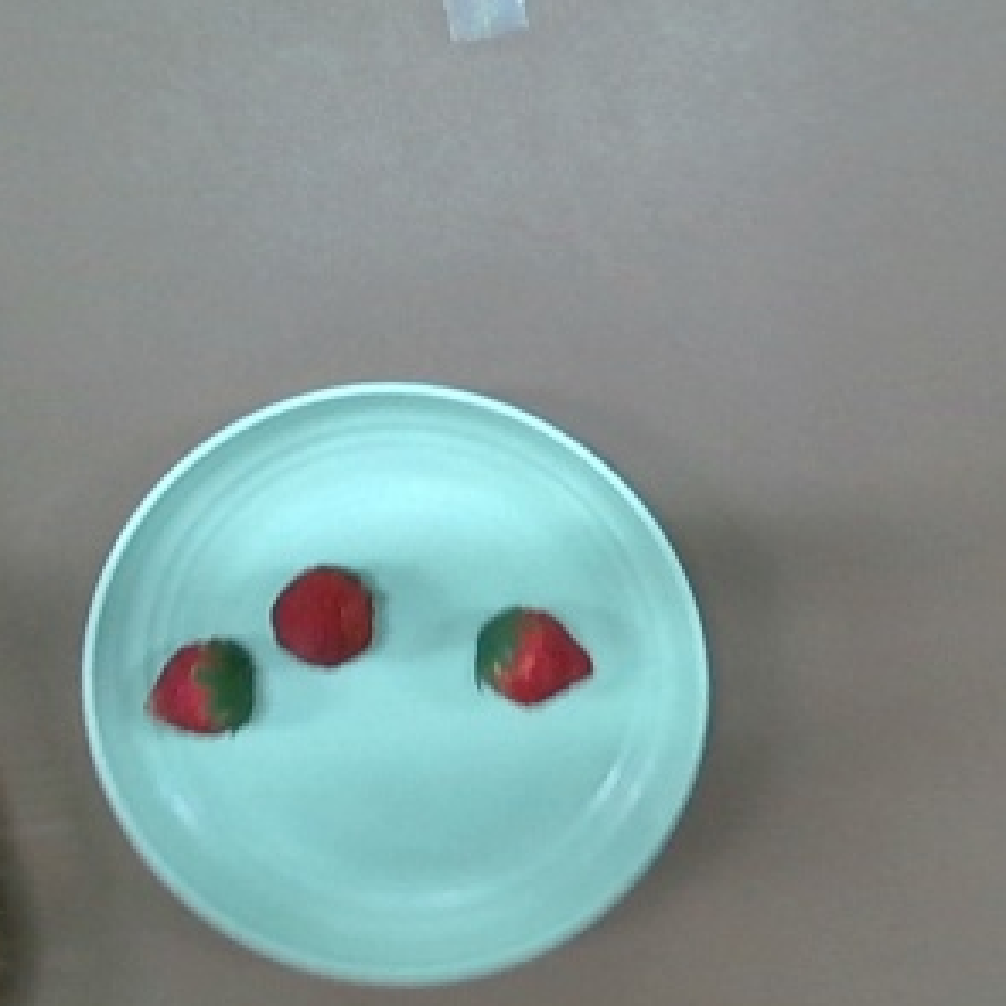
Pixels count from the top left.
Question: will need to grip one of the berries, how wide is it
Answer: 3cm

